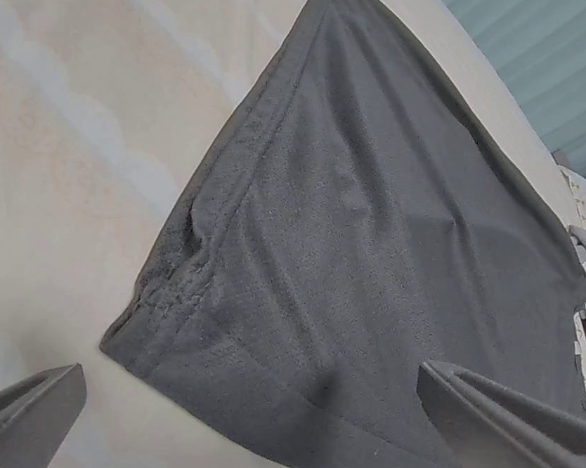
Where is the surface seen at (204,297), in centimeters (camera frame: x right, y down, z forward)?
(-2.9, 2.2, 12.0)

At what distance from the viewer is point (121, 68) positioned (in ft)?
0.42

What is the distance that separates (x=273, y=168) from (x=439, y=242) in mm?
137

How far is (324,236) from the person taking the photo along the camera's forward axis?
16.8 cm

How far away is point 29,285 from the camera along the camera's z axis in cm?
8.5

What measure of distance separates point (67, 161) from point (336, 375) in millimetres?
129

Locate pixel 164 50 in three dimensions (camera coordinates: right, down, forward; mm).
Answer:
(-57, -83, 145)

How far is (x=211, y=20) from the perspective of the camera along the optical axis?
0.580ft

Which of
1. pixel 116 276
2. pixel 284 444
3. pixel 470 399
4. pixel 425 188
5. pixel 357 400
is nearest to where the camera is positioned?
pixel 470 399

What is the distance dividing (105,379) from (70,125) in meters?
0.08

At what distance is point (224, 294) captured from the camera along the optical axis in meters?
0.12

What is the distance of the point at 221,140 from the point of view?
149mm

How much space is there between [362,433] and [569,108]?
1938 mm

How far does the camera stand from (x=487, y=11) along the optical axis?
127.8 centimetres

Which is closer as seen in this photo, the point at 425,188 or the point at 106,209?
the point at 106,209

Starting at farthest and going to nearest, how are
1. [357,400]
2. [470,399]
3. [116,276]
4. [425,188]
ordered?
1. [425,188]
2. [357,400]
3. [116,276]
4. [470,399]

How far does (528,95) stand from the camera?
1.48m

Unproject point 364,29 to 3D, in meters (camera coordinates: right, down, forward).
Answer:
(0.069, -0.184, 0.302)

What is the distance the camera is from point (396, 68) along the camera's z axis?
314mm

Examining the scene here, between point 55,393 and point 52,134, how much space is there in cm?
8.0

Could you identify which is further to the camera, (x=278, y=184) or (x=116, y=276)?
(x=278, y=184)

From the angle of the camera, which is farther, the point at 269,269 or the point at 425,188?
the point at 425,188

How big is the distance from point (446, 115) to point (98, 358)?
14.92 inches
